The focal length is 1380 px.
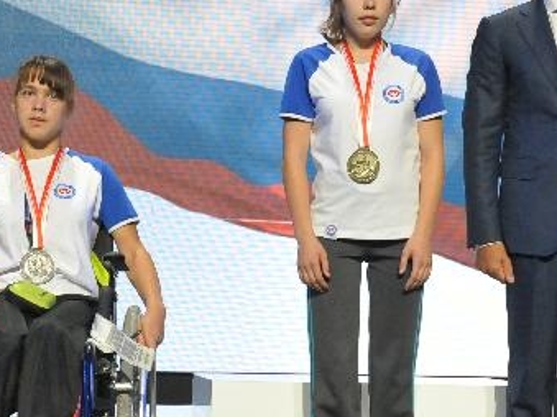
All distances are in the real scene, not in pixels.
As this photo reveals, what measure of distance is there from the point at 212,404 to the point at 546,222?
36.4 inches

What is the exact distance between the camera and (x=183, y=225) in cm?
530

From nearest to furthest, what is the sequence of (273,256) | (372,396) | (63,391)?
(63,391), (372,396), (273,256)

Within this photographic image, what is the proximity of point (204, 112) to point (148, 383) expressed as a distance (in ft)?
8.60

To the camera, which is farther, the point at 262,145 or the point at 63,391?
the point at 262,145

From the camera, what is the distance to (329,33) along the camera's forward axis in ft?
10.0

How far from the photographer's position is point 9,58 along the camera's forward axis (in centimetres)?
526

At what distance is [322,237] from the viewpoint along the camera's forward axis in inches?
116

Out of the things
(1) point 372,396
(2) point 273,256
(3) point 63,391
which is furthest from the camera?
(2) point 273,256

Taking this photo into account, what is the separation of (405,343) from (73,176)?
2.58 ft

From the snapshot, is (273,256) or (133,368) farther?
(273,256)

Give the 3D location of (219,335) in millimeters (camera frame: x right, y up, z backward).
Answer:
(-226, -485, -5293)

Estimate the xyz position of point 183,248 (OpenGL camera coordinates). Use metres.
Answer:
(-0.37, -0.15, -5.30)

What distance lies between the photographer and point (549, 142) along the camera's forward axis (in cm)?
290

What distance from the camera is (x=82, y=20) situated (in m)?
5.31

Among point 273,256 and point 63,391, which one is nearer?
point 63,391

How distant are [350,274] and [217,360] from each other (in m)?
2.42

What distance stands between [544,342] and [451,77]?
2733 mm

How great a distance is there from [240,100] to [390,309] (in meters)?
2.56

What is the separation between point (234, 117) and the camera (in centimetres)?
538

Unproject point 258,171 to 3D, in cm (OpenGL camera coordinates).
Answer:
(-8, 15, -537)

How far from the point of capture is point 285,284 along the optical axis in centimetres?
536

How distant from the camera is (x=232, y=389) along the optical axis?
3.27 m
